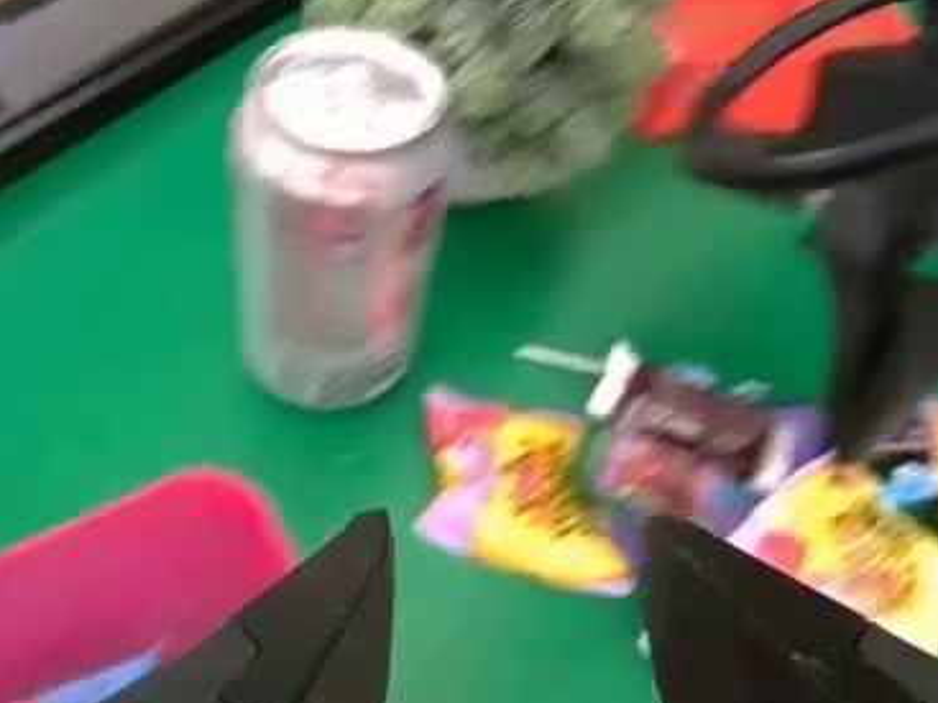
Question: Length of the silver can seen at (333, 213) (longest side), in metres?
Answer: ~0.13 metres

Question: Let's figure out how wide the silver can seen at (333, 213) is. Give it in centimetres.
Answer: ~6 centimetres

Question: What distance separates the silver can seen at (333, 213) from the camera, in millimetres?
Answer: ~231 millimetres

